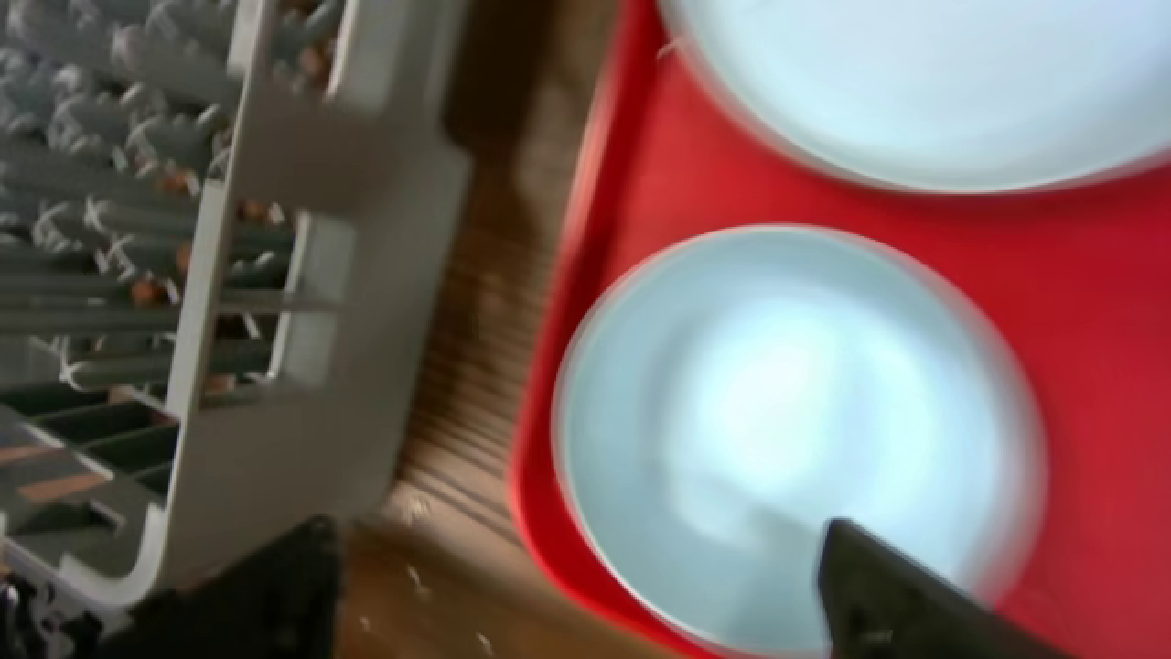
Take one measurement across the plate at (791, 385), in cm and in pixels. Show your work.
Physical span ≈ 14.1 cm
Opposite edges: (569, 504), (1012, 364)
Span in the image = sqrt((1012 - 569)^2 + (504 - 364)^2) = 465 px
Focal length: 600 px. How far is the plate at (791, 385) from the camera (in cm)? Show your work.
Distance = focal length * physical span / span in the image = 600 * 14.1 / 465 = 18.2 cm
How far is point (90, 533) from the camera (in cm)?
19.8
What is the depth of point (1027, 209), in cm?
17.3
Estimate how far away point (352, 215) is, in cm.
19.0
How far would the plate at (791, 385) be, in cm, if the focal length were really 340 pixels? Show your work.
Distance = focal length * physical span / span in the image = 340 * 14.1 / 465 = 10.3 cm
